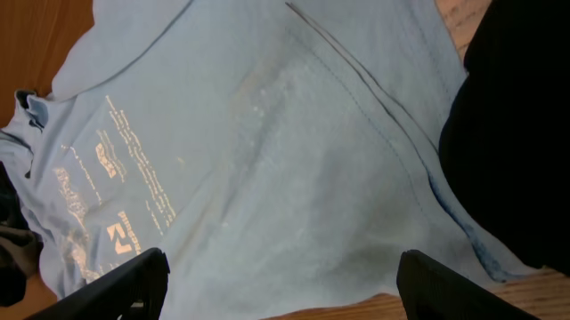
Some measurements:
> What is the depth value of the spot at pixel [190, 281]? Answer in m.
about 0.280 m
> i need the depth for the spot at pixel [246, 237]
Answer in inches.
about 8.7 in
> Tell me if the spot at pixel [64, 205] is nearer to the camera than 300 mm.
nope
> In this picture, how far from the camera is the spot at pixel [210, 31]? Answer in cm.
about 19.3 cm
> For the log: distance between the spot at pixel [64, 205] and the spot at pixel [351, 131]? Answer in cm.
about 45.0 cm
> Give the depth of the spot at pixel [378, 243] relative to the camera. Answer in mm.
about 162 mm
